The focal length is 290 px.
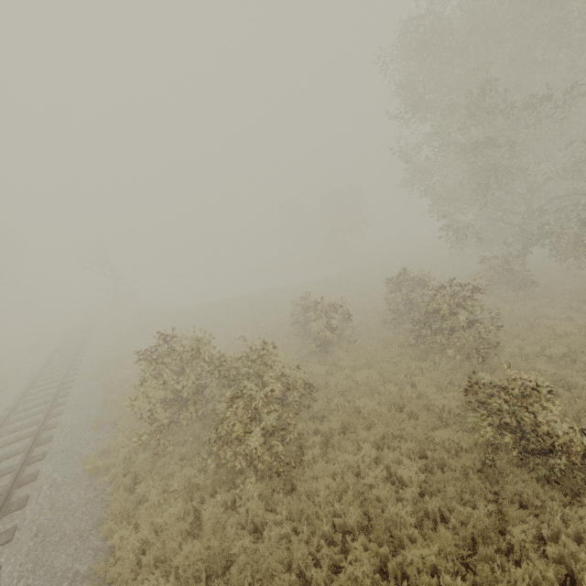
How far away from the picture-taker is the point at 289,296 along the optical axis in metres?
27.0

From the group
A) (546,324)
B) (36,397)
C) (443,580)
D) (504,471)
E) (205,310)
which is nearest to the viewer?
(443,580)

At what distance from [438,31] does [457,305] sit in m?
15.6

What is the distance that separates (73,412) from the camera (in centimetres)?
1170

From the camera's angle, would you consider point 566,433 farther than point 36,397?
No

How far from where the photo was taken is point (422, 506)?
5840 millimetres

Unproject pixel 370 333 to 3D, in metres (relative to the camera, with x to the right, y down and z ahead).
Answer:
(3.72, 1.96, 14.09)

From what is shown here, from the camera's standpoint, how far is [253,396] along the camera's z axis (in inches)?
303

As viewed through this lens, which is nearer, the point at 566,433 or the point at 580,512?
the point at 580,512

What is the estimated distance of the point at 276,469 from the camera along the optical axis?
21.9ft

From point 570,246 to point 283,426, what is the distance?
1587 cm

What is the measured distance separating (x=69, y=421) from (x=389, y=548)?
11.7 metres

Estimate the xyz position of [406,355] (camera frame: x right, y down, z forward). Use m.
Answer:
(4.59, 2.55, 11.90)

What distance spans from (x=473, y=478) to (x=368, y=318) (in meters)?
12.0

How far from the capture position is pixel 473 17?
14.5 m

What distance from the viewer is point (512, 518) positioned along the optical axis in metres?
5.30

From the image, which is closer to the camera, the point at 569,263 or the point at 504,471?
the point at 504,471

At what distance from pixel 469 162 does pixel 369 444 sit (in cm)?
1483

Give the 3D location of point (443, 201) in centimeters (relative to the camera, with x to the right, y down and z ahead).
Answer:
(992, -600, 1930)

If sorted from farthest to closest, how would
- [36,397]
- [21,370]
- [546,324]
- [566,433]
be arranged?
[21,370] > [36,397] > [546,324] > [566,433]

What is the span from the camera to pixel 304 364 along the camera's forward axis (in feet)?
41.2

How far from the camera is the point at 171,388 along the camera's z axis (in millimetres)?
9156
